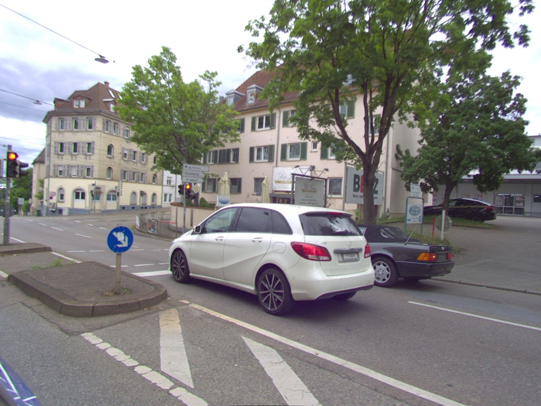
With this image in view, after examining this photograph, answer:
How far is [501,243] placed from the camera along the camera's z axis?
14064mm

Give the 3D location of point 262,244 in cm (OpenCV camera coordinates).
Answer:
(-11, 59, 502)

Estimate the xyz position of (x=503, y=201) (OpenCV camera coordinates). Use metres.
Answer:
(30.66, -0.22, 44.51)

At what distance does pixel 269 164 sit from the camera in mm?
30644

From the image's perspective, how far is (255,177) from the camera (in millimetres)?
31778

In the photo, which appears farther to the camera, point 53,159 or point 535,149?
point 53,159

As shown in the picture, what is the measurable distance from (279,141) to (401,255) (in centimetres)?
2404

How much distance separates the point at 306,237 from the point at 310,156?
2374cm

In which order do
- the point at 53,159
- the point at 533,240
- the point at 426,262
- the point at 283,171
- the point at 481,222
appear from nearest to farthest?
the point at 426,262, the point at 533,240, the point at 481,222, the point at 283,171, the point at 53,159

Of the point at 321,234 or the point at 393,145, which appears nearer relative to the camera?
the point at 321,234

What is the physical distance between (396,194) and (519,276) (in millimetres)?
15647

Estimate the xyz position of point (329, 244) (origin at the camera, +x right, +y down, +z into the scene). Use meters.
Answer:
(0.78, 0.53, 4.49)

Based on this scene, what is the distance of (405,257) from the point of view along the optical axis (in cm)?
694

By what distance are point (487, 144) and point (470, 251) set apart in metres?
10.1

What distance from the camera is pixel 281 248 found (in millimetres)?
4705

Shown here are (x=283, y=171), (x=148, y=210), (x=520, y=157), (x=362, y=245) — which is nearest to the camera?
(x=362, y=245)

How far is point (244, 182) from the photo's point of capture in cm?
3281

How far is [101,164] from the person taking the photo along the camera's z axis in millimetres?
44917

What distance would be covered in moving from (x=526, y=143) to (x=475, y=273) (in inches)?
545

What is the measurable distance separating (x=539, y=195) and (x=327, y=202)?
39389mm

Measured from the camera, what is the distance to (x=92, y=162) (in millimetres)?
44764

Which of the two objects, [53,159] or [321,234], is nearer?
[321,234]

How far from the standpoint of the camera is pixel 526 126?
1927 centimetres
